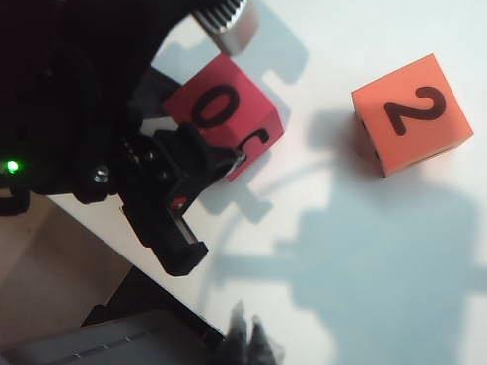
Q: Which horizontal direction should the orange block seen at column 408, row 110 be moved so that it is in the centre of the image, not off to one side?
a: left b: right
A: a
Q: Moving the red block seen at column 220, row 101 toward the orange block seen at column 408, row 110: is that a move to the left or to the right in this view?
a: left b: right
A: b
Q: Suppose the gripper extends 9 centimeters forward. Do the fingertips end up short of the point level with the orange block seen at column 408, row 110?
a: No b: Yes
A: b
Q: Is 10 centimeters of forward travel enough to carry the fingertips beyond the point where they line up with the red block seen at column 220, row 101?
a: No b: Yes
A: a
